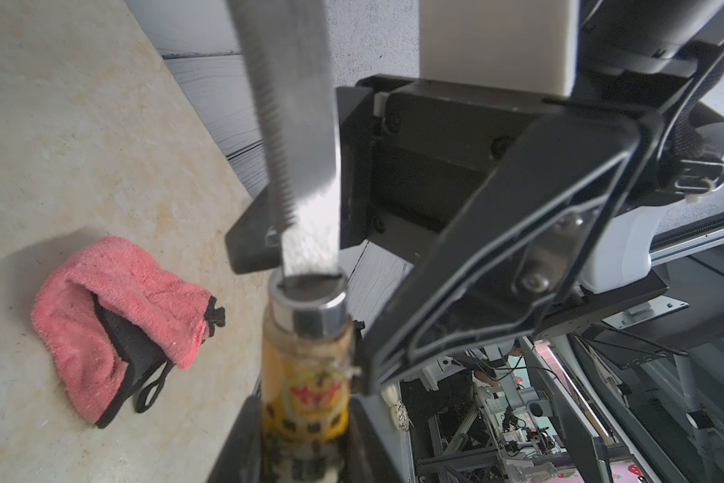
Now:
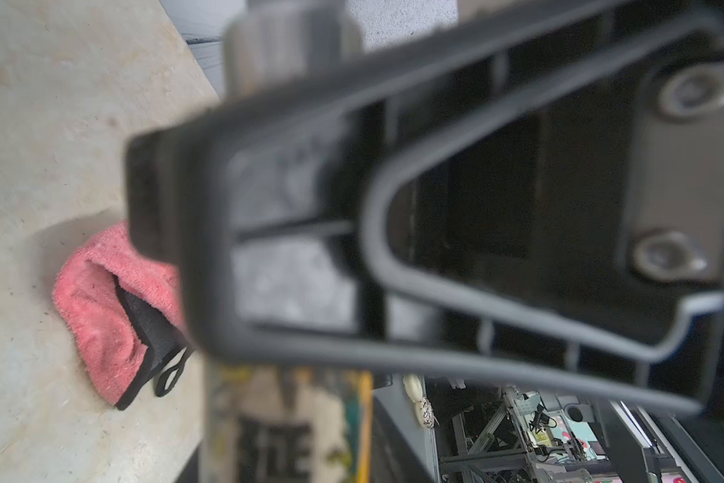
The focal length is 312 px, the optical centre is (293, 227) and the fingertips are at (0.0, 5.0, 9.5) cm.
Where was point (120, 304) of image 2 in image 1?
[99, 322]
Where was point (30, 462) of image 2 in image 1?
out of view
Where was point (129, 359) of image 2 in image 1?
[110, 377]
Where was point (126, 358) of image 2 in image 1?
[107, 375]
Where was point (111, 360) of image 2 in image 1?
[91, 379]
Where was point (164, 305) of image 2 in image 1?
[144, 322]
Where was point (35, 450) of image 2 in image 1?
[14, 473]
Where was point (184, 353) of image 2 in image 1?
[164, 368]
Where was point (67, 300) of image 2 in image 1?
[46, 321]
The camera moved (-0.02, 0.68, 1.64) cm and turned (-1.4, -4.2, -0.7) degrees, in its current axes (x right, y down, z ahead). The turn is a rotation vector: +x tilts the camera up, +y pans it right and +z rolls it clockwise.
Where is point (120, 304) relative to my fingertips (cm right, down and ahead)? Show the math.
Match in image 1: (99, 322)
Lens distortion: small
Without the rotation = (99, 322) rotated by (1.4, 4.2, 0.7) degrees = (130, 308)
Disparity in x = 130 - 120 = 10 px
Pixels from centre = 130 - 293 = -163 px
Depth = (focal length * move right - pixels from centre * move ahead) / disparity = (312 * (-0.02) - (-163) * 1.64) / 10 = (-6.24 - (-267.32)) / 10 = 261.08 / 10 = 26.1 cm
Right of the camera ~ -14.5 cm
Down from the camera ~ 6.0 cm
From the fingertips = (right, down, depth) - fingertips = (-14.5, 6.0, 26.1) - (0.0, 5.0, 9.5) = (-14.5, 1.0, 16.6) cm
Is that point where the fingertips would close? no
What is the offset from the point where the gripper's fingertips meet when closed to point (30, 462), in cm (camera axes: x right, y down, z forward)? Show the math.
Match in image 1: out of view, so can't triangulate
Depth by eye ~ 20.4 cm
Right of the camera ~ -17.3 cm
Down from the camera ~ 14.4 cm
From the fingertips = (right, down, depth) - fingertips = (-17.3, 14.4, 20.4) - (0.0, 5.0, 9.5) = (-17.3, 9.4, 10.9) cm
Is that point where the fingertips would close? no
